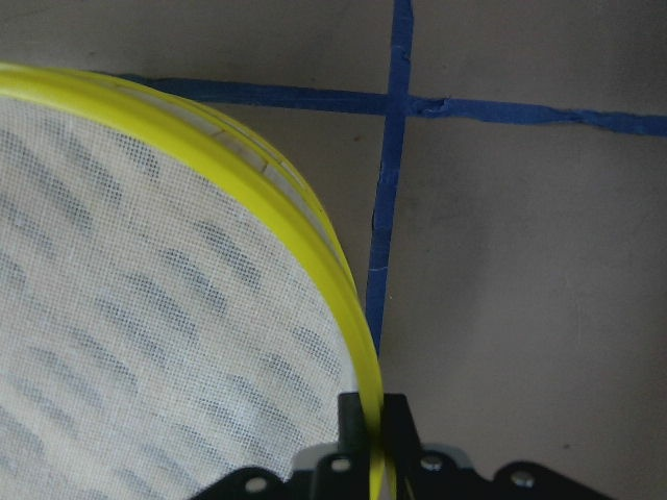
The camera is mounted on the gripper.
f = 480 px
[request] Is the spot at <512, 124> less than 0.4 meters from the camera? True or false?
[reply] True
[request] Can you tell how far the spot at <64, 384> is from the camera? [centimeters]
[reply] Approximately 16.9 centimeters
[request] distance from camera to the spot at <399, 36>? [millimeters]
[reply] Approximately 226 millimeters
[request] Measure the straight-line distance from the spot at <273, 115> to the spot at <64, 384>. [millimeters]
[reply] Approximately 145 millimeters
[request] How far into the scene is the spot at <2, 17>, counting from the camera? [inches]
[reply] Approximately 8.7 inches
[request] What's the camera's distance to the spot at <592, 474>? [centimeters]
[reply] Approximately 29.1 centimeters
